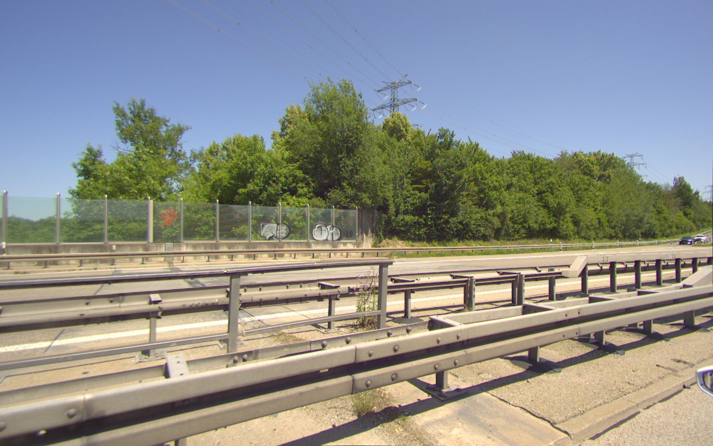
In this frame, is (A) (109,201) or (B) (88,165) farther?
(B) (88,165)

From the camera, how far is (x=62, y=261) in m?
18.6

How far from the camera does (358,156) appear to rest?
29.1m

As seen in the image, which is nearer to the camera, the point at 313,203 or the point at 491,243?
the point at 313,203

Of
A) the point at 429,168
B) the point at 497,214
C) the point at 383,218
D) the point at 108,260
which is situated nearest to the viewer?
the point at 108,260

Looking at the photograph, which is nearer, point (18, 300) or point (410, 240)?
point (18, 300)

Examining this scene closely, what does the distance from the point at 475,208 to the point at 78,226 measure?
114ft

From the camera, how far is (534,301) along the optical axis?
752 centimetres

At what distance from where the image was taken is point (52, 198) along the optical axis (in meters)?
18.6

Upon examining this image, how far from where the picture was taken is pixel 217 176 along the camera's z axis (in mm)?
25954

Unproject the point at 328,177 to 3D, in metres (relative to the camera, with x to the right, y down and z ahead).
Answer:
(-2.55, -3.79, 29.86)

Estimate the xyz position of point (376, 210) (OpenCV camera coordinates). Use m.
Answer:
(1.61, -1.37, 33.61)

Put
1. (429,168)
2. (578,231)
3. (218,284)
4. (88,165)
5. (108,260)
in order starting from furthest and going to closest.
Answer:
(578,231)
(429,168)
(88,165)
(108,260)
(218,284)

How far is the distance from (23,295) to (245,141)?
19.0 meters

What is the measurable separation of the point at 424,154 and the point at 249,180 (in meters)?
18.6

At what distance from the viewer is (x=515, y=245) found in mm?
37359

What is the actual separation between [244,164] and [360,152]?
32.9 feet

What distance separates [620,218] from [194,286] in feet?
257

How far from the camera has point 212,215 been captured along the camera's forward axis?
26.2m

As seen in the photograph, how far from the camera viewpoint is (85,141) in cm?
2589

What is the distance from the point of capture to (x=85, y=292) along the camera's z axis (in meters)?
9.31

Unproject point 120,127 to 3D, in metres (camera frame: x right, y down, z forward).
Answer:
(-24.04, -9.48, 36.85)

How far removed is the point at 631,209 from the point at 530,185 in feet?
110
